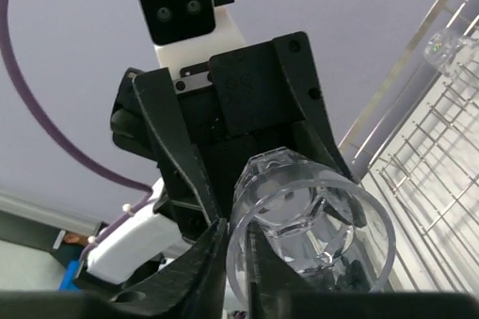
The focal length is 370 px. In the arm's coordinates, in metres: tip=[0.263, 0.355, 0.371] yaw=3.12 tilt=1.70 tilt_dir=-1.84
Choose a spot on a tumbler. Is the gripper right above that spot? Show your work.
Tumbler: at (317, 212)
Going straight down, the gripper lands at: (367, 276)
Gap right in the picture ~ -0.001 m
Gap up in the picture ~ 0.034 m
Picture right, in the arm's axes = (cos(yaw), sin(yaw)) = (cos(3.12), sin(3.12)) = (-1.000, 0.022)
Picture up, in the arm's axes = (-sin(yaw), cos(yaw)) = (-0.022, -1.000)
Move = gap right * picture right + gap up * picture up = -0.001 * (-1.000, 0.022) + 0.034 * (-0.022, -1.000) = (0.000, -0.034) m
Goal = tip + move = (0.263, 0.355) + (0.000, -0.034) = (0.263, 0.321) m
Distance to move = sqrt(0.000**2 + (-0.034)**2) = 0.034 m
Lined up (within 0.02 m)? 0.034 >= 0.02, so no
